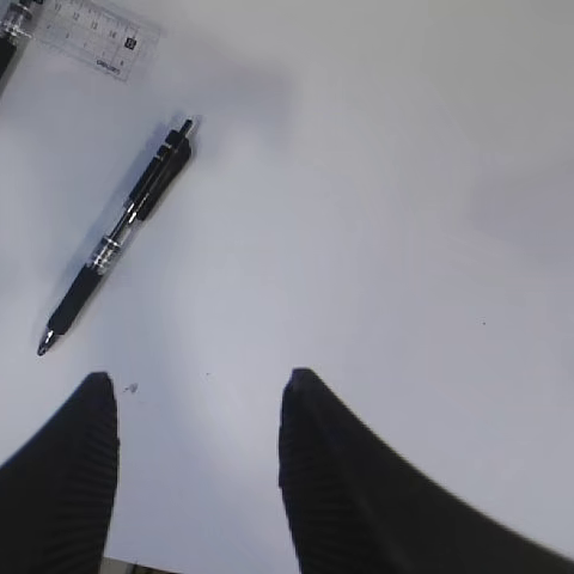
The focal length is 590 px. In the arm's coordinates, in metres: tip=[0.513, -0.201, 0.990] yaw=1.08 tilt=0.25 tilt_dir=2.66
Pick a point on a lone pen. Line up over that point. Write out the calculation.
Lone pen: at (118, 236)
Where the gripper would land: (189, 244)
Gap right in the image ≈ -0.037 m
Gap up in the image ≈ 0.005 m
Image right, in the arm's axes = (cos(yaw), sin(yaw)) = (cos(1.08), sin(1.08)) = (0.471, 0.882)
Image up, in the arm's axes = (-sin(yaw), cos(yaw)) = (-0.882, 0.471)
Move = gap right · image right + gap up · image up = -0.037 · (0.471, 0.882) + 0.005 · (-0.882, 0.471) = (-0.022, -0.030) m
New position = tip + move = (0.513, -0.201) + (-0.022, -0.030) = (0.491, -0.231) m
Distance to move = √((-0.022)² + (-0.030)²) = 0.037 m
Already lined up (within 0.02 m)? 0.037 ≥ 0.02, so no
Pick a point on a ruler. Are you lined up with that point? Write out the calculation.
Ruler: at (74, 23)
Where the gripper would land: (189, 244)
Gap right in the image ≈ -0.057 m
Gap up in the image ≈ 0.113 m
Image right, in the arm's axes = (cos(yaw), sin(yaw)) = (cos(1.08), sin(1.08)) = (0.471, 0.882)
Image up, in the arm's axes = (-sin(yaw), cos(yaw)) = (-0.882, 0.471)
Move = gap right · image right + gap up · image up = -0.057 · (0.471, 0.882) + 0.113 · (-0.882, 0.471) = (-0.127, 0.003) m
New position = tip + move = (0.513, -0.201) + (-0.127, 0.003) = (0.386, -0.198) m
Distance to move = √((-0.127)² + 0.003²) = 0.127 m
Lined up (within 0.02 m)? 0.127 ≥ 0.02, so no
